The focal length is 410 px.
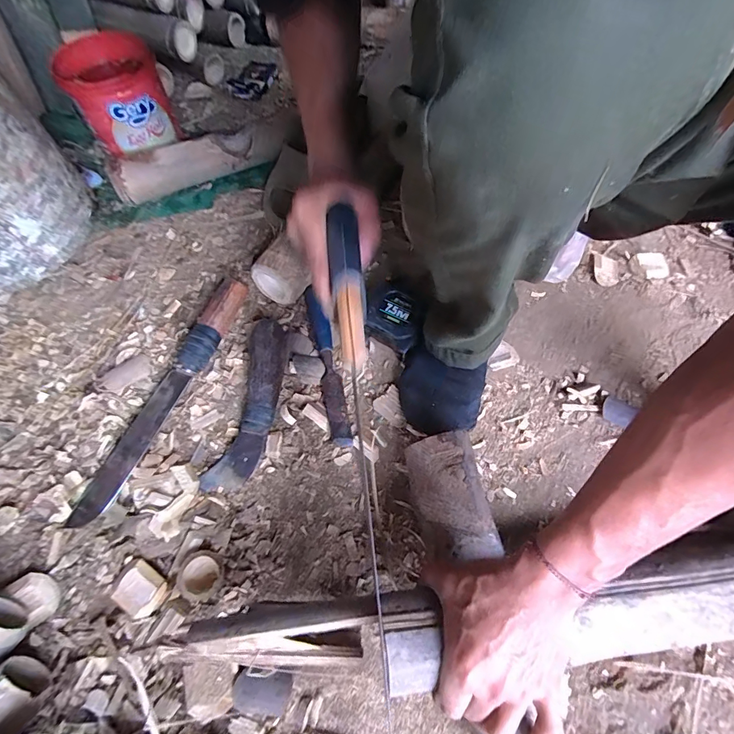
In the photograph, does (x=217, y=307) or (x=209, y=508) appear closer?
(x=209, y=508)

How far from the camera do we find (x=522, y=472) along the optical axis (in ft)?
1.49

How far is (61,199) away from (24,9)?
1.319 feet

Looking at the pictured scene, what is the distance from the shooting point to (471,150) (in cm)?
15.7

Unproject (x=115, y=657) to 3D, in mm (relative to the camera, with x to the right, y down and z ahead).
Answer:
(-239, 276, 377)

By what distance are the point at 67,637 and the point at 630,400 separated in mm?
663

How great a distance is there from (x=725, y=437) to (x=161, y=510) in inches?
19.24

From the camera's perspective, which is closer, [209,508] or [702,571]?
[702,571]

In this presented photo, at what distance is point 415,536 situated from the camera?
0.42 metres

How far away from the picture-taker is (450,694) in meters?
0.28

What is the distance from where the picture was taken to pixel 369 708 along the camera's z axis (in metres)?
0.36

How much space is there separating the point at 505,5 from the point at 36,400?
2.074 feet

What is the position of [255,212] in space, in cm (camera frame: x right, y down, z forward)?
(-18.0, -24.9, 68.7)

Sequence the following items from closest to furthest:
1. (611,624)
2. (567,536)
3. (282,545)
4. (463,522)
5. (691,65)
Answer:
(691,65)
(567,536)
(611,624)
(463,522)
(282,545)

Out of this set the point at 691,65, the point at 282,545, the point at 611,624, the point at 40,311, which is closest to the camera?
the point at 691,65

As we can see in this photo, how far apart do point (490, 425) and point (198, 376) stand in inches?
14.55

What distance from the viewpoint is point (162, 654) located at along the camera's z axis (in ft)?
1.02

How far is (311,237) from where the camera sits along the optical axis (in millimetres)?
344

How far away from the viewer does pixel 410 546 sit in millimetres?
421

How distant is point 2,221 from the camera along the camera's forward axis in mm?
536

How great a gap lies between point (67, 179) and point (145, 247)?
0.12m

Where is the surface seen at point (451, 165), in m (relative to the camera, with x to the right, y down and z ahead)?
(0.034, -0.080, 0.167)

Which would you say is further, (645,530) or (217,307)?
(217,307)
